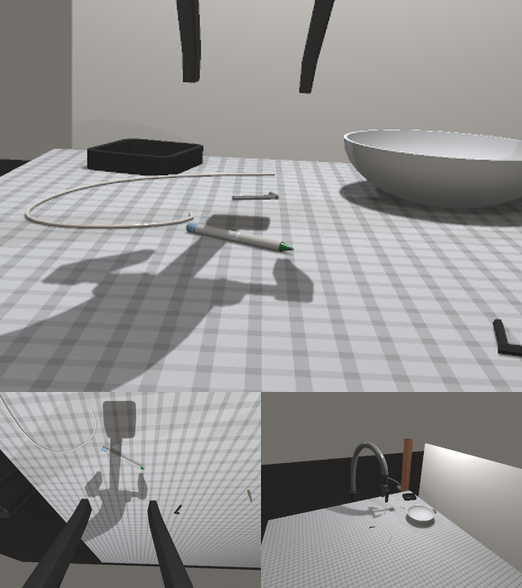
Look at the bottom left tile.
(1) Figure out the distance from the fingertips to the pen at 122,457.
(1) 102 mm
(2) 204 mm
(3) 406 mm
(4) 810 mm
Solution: 1
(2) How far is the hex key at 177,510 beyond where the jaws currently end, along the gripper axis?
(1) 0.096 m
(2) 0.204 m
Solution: 1
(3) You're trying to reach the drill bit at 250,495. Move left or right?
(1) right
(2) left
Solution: 1
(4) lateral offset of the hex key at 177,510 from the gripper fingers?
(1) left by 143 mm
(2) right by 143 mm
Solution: 2
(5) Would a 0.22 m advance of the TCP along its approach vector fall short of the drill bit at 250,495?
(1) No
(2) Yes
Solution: 1
